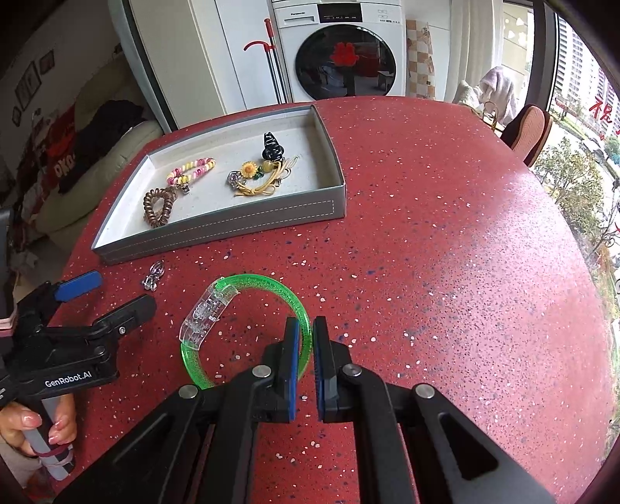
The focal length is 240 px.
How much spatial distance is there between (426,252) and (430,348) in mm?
80

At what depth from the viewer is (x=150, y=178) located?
32.4cm

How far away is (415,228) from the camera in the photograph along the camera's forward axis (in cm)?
19.2

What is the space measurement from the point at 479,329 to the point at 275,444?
0.532ft

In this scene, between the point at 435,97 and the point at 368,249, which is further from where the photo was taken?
the point at 435,97

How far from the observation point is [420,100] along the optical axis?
36.0 cm

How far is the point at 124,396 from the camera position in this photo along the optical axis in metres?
0.14

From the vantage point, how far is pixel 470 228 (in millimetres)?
183

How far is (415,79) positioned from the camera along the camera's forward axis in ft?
2.90

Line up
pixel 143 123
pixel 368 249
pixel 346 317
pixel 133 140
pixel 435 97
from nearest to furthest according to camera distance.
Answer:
1. pixel 346 317
2. pixel 368 249
3. pixel 133 140
4. pixel 143 123
5. pixel 435 97

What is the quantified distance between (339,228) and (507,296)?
0.530 feet

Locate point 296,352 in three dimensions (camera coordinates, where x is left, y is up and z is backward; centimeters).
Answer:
(0.3, -3.3, -8.7)

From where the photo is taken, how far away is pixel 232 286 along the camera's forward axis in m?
0.14

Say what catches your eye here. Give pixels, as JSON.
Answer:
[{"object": "clear clasp", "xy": [209, 315]}]

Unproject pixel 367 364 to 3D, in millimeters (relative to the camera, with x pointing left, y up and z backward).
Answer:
(-41, -64, -140)

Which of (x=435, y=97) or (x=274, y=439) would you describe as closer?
(x=274, y=439)

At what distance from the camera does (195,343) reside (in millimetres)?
128

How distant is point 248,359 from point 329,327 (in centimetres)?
6.1
